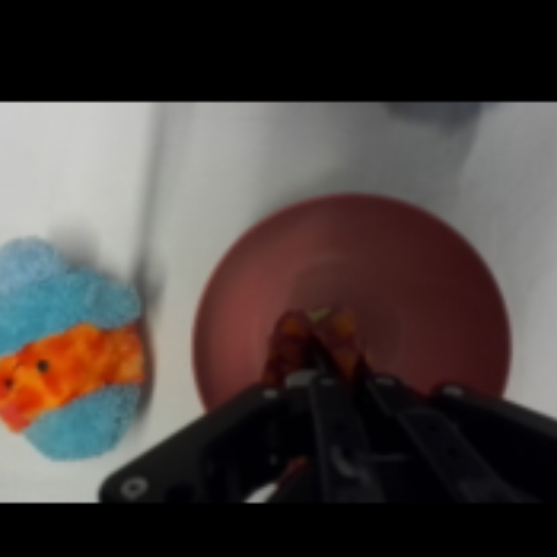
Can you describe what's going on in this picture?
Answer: A black robotic gripper reaches in from the bottom over a round, reddish dish, with something reddish-orange at its tip. A fuzzy blue and orange toy lies off to the left on a pale surface. The picture is rather blurry, with black bands along the top and bottom.
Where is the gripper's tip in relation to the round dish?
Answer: Over the dish
Compare the depth of point 335,214 and point 389,132. Which is farther?
Answer: point 389,132
Give me the range from the camera to the bowl at 389,256.
Answer: about 254 millimetres
point 545,173 or point 14,421 nearer to camera
Answer: point 14,421
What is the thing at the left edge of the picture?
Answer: A blue and orange plush toy
